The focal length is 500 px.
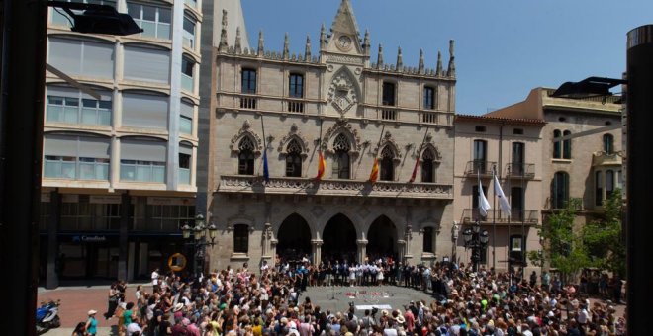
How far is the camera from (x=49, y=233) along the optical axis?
27312 mm

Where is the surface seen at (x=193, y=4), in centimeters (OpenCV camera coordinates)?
(-810, -996, 3014)

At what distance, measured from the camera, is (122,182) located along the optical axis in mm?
27312

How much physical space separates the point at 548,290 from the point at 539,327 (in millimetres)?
10620

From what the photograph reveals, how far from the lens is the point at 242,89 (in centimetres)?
3322

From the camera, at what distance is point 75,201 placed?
29.6 m

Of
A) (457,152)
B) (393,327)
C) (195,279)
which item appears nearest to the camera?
(393,327)

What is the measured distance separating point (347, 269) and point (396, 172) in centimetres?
910

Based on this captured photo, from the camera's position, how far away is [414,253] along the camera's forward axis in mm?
35000

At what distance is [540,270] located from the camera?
37.3 m

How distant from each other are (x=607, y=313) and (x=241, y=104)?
23948 millimetres

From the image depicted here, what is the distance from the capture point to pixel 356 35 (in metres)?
35.0

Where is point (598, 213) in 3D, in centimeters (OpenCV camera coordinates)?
(2140, 363, 3903)

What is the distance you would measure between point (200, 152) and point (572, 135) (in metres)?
27.9

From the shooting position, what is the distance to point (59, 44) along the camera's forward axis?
26.0 meters

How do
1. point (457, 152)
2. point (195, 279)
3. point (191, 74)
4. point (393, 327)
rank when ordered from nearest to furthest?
1. point (393, 327)
2. point (195, 279)
3. point (191, 74)
4. point (457, 152)

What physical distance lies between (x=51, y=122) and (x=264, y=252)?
1448cm

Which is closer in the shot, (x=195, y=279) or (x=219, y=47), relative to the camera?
(x=195, y=279)

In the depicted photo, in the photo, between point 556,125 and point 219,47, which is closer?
point 219,47

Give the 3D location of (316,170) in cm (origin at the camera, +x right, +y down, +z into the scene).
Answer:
(-71, 17, 3375)

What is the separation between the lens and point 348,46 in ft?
115

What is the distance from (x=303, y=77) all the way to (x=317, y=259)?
41.0 ft

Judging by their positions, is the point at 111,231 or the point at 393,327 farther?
the point at 111,231
